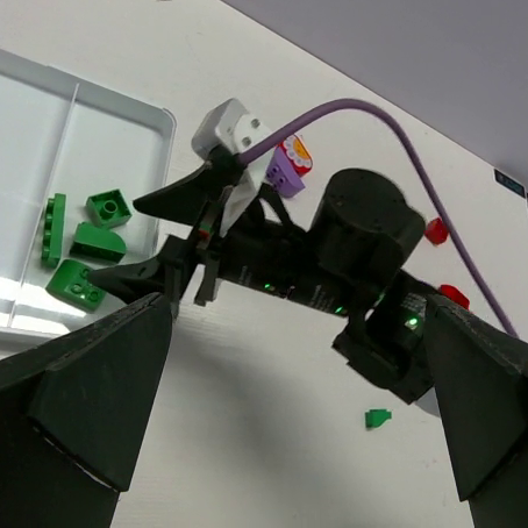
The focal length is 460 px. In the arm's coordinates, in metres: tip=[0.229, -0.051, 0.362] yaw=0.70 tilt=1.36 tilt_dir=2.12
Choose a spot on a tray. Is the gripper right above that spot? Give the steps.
Tray: pixel (37, 133)
Spot straight below the gripper: (81, 401)
Gap right in the picture ≈ -0.095 m
Gap up in the picture ≈ 0.253 m
Picture right, in the arm's axes = (cos(yaw), sin(yaw)) = (cos(0.70), sin(0.70)) = (0.765, 0.644)
Picture up, in the arm's axes = (-sin(yaw), cos(yaw)) = (-0.644, 0.765)
Move = gap right × picture right + gap up × picture up = -0.095 × (0.765, 0.644) + 0.253 × (-0.644, 0.765) = (-0.236, 0.132) m
New position = tip + move = (0.229, -0.051) + (-0.236, 0.132) = (-0.007, 0.081) m
Distance to move = √((-0.236)² + 0.132²) = 0.270 m
Lined up (within 0.02 m)? 0.270 ≥ 0.02, so no
